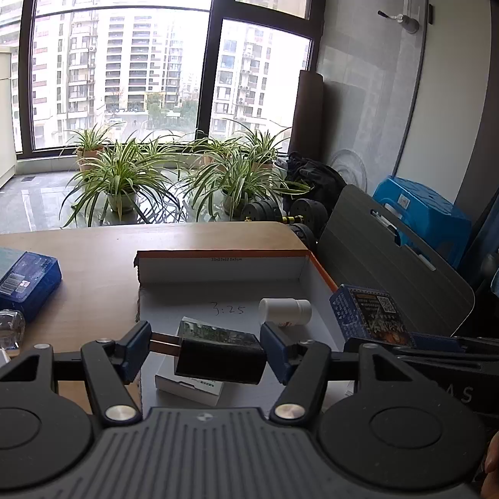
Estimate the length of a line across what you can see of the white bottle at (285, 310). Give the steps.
Actual span ≈ 3.0 cm
Endpoints: (285, 298), (285, 325)
Apparent span = 325 − 298 = 27 px
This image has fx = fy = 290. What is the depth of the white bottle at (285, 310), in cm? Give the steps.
Depth = focal length × actual span / apparent span = 290 × 3.0 / 27 = 32.2 cm
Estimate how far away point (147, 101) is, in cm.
157.9
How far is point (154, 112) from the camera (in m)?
1.63
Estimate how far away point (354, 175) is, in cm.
136.3
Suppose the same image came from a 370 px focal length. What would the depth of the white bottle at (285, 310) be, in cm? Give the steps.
Depth = focal length × actual span / apparent span = 370 × 3.0 / 27 = 41.1 cm
